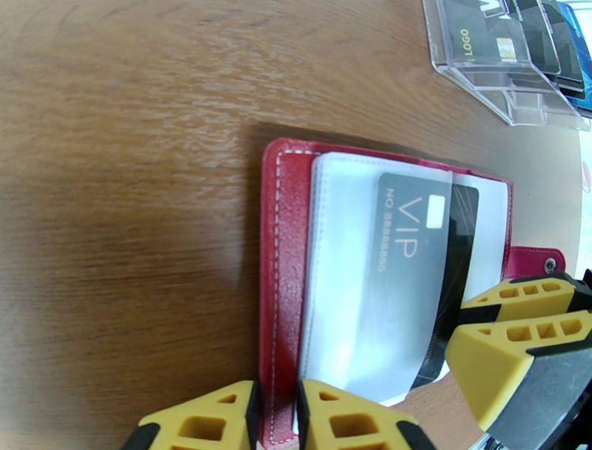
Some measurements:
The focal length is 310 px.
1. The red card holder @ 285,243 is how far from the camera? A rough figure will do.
Roughly 8 cm.
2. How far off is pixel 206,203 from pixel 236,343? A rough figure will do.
About 4 cm, straight-line.
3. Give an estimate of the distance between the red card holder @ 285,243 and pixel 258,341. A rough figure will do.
It's about 3 cm.
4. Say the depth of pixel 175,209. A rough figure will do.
The depth is 7 cm.
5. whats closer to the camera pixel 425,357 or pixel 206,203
Should be pixel 206,203.
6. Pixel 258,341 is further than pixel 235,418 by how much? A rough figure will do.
Pixel 258,341 is 2 cm farther back.
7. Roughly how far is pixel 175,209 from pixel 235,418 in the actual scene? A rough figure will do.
They're about 5 cm apart.
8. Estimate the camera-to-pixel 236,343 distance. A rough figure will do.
8 cm.
